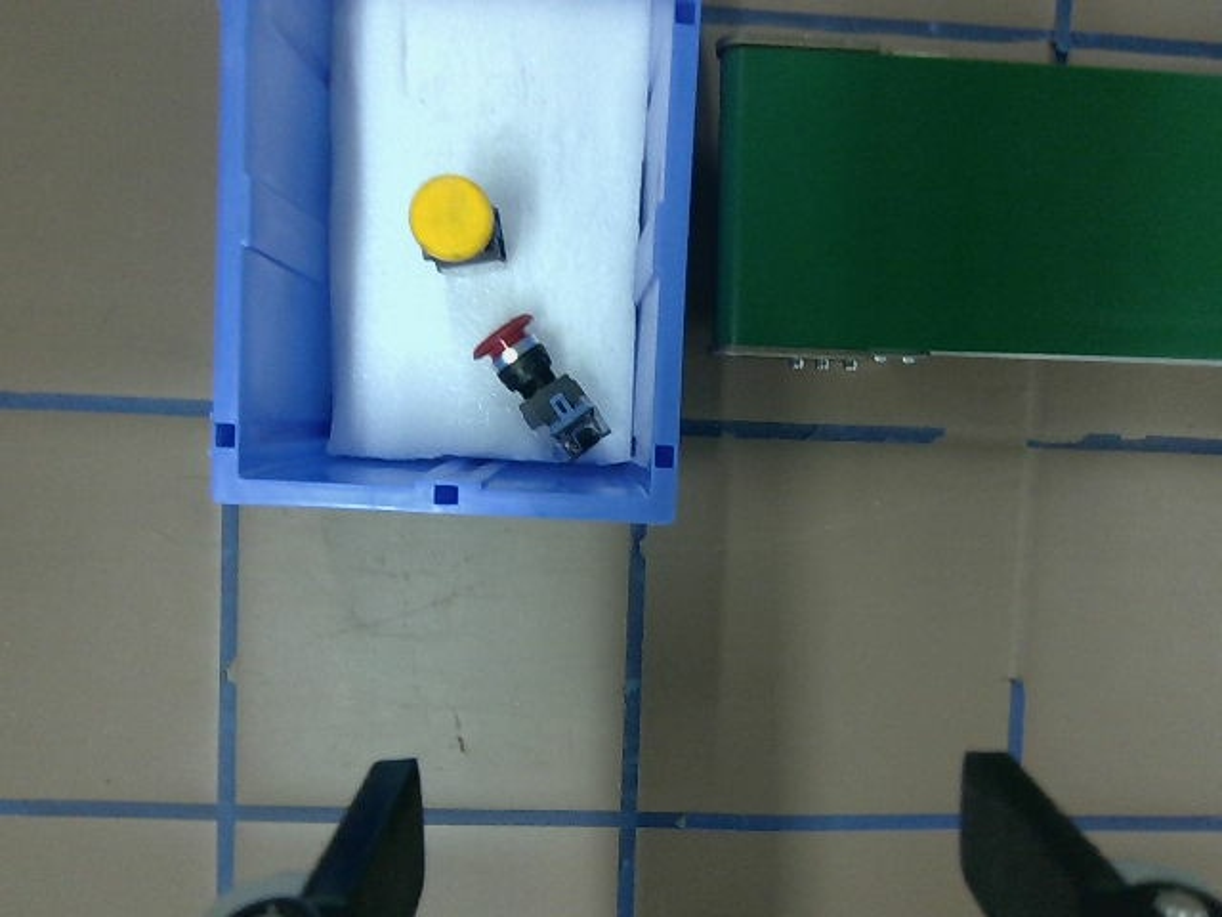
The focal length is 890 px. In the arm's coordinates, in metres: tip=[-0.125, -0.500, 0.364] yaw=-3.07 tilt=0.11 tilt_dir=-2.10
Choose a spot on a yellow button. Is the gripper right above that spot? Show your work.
Yellow button: at (451, 218)
Spot straight below the gripper: (602, 546)
Error right in the image ≈ -0.071 m
Error up in the image ≈ 0.166 m
Image right, in the arm's axes = (cos(yaw), sin(yaw)) = (cos(-3.07), sin(-3.07)) = (-0.997, -0.072)
Image up, in the arm's axes = (-sin(yaw), cos(yaw)) = (0.072, -0.997)
Move = error right × image right + error up × image up = -0.071 × (-0.997, -0.072) + 0.166 × (0.072, -0.997) = (0.083, -0.160) m
New position = tip + move = (-0.125, -0.500) + (0.083, -0.160) = (-0.042, -0.660) m
Distance to move = √(0.083² + (-0.160)²) = 0.180 m
Lined up (within 0.02 m)? 0.180 ≥ 0.02, so no
